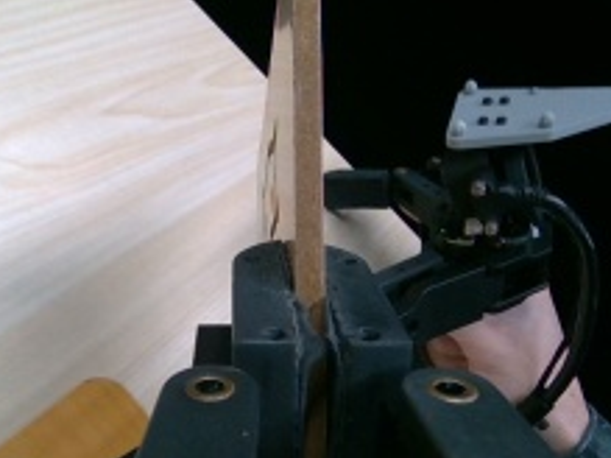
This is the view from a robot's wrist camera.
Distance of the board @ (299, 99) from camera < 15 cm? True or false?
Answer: True
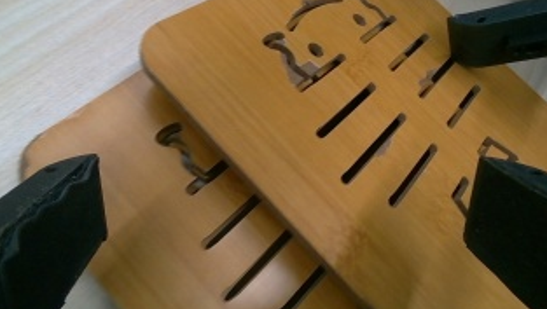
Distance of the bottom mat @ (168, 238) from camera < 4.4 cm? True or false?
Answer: False
